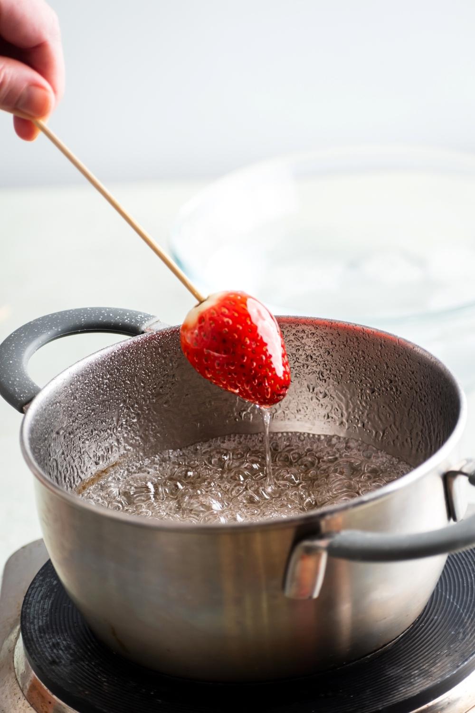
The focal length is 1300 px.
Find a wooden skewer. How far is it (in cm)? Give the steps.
Location: (118, 209)
Edge pixels: (30, 118), (204, 300)
Apparent size = sqrt((204 - 30)**2 + (300 - 118)**2) = 252 px
Actual size ~ 9.9 cm
Distance from the camera = focal length * actual size / apparent size = 1300 * 9.9 / 252 = 51.1 cm
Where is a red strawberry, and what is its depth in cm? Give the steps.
Location: (237, 346)
Edge pixels: (197, 305), (282, 398)
Apparent size = sqrt((282 - 197)**2 + (398 - 305)**2) = 126 px
Actual size ~ 5.0 cm
Distance from the camera = focal length * actual size / apparent size = 1300 * 5.0 / 126 = 51.6 cm
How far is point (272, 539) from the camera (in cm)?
41.7
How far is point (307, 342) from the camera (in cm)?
58.1
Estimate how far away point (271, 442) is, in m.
0.601
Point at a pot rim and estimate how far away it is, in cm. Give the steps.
Location: (241, 525)
Edge pixels: (27, 461), (461, 433)
Apparent size = sqrt((461 - 27)**2 + (461 - 433)**2) = 435 px
Actual size ~ 14.3 cm
Distance from the camera = focal length * actual size / apparent size = 1300 * 14.3 / 435 = 42.7 cm
